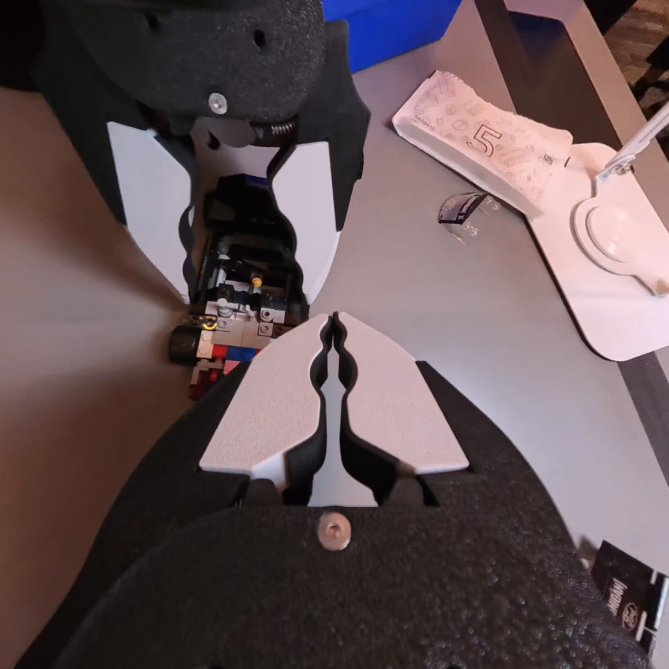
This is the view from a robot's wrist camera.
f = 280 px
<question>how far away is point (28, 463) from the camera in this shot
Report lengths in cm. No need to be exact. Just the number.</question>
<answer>15</answer>
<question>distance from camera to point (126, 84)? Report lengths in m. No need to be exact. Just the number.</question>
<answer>0.09</answer>
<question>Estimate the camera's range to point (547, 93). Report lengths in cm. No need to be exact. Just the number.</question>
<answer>33</answer>
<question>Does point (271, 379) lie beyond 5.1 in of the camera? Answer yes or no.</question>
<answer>No</answer>
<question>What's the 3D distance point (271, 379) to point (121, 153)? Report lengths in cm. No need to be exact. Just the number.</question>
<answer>10</answer>
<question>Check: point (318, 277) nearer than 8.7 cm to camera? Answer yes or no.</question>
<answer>No</answer>
